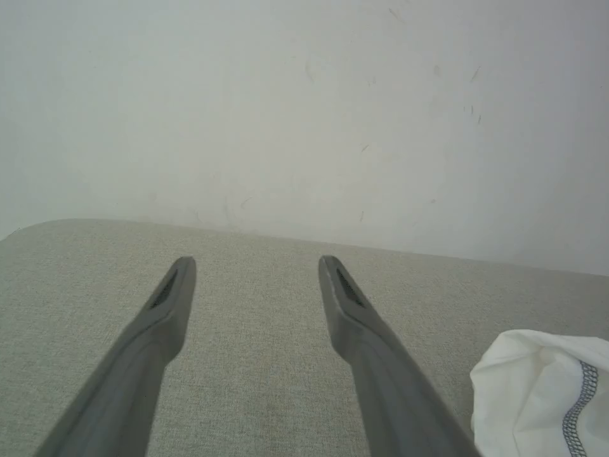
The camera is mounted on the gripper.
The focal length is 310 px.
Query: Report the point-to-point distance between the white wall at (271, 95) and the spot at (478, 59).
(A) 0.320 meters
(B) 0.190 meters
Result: (A)
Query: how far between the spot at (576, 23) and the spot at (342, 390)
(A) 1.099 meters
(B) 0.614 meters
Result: (B)
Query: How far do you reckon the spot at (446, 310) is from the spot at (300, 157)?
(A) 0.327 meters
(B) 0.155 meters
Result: (A)
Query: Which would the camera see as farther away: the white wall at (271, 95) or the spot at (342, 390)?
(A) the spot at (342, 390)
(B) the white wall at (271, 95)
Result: (B)
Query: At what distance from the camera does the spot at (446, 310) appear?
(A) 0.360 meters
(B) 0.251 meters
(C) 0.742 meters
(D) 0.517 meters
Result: (A)
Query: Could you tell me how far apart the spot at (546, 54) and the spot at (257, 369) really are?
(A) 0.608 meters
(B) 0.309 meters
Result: (A)
